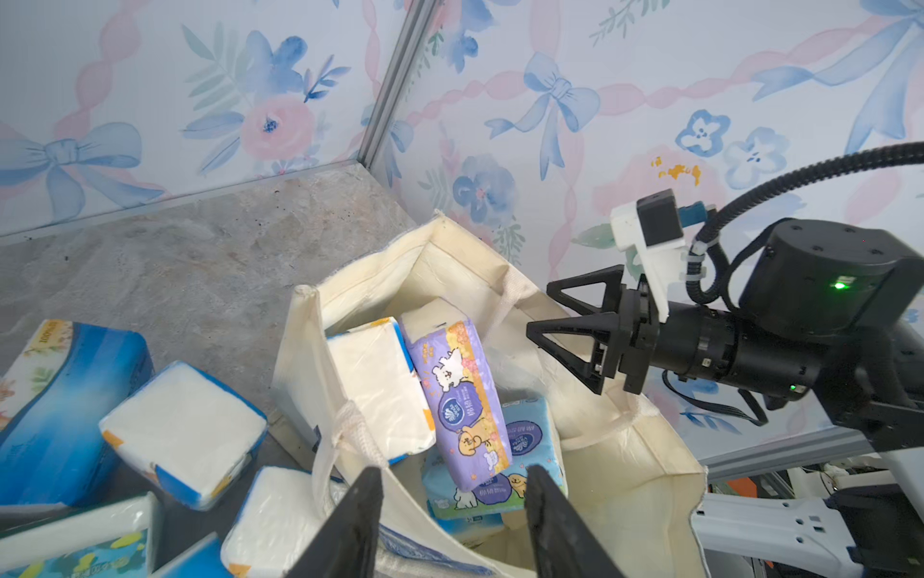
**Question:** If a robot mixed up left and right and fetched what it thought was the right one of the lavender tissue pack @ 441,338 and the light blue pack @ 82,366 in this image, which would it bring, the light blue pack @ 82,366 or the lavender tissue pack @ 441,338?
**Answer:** the light blue pack

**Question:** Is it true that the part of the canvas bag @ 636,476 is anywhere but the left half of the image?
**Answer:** yes

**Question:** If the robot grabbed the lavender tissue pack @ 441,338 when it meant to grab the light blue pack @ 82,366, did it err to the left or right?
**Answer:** right

